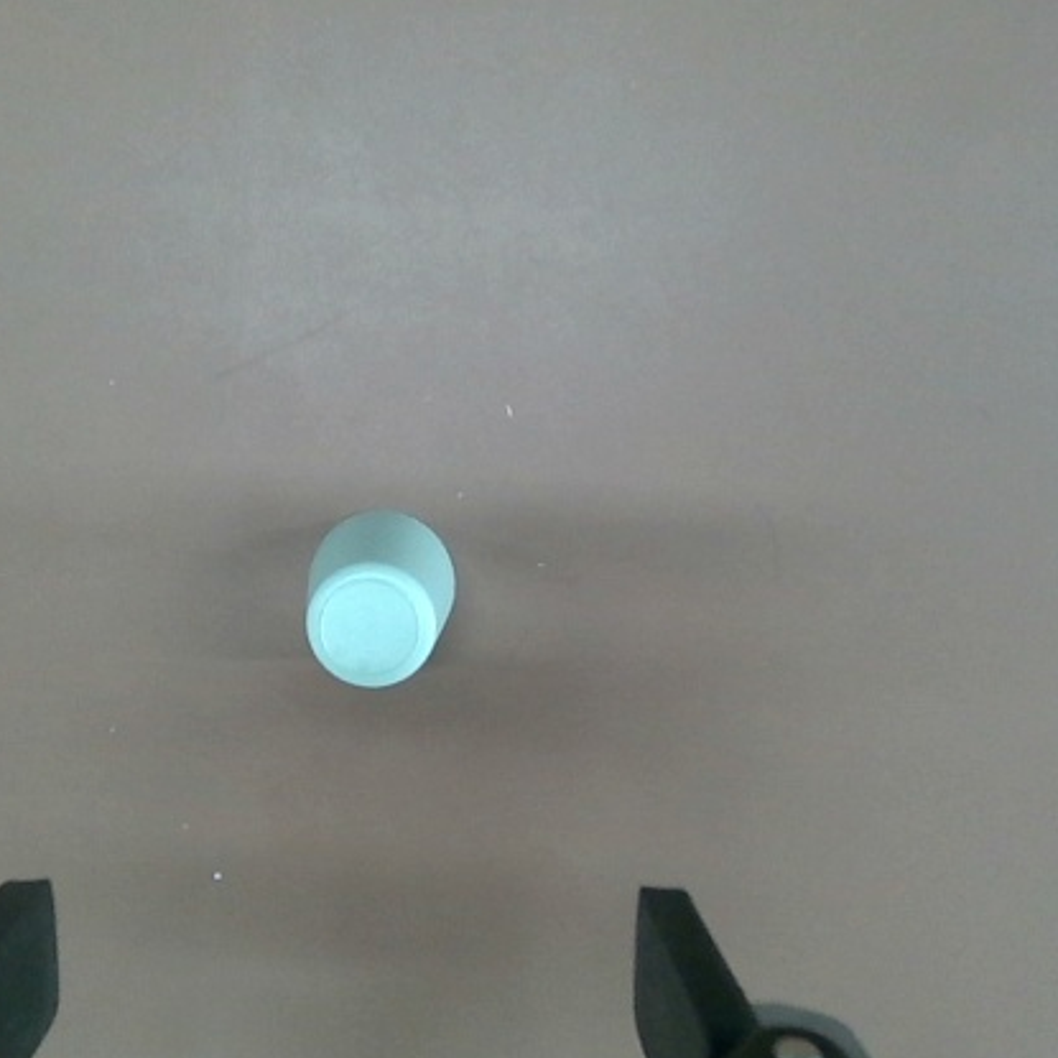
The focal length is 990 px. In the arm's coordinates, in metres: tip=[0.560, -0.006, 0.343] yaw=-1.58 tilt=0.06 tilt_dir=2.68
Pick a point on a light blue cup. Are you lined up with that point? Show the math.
Light blue cup: at (383, 574)
Spot straight below the gripper: (406, 588)
Offset right in the image ≈ -0.010 m
Offset up in the image ≈ 0.006 m
Image right, in the arm's axes = (cos(yaw), sin(yaw)) = (cos(-1.58), sin(-1.58)) = (-0.009, -1.000)
Image up, in the arm's axes = (-sin(yaw), cos(yaw)) = (1.000, -0.009)
Move = offset right × image right + offset up × image up = -0.010 × (-0.009, -1.000) + 0.006 × (1.000, -0.009) = (0.006, 0.010) m
Target = tip + move = (0.560, -0.006) + (0.006, 0.010) = (0.566, 0.004) m
Length of the move = √(0.006² + 0.010²) = 0.012 m
Lined up (within 0.02 m)? 0.012 < 0.02, so yes
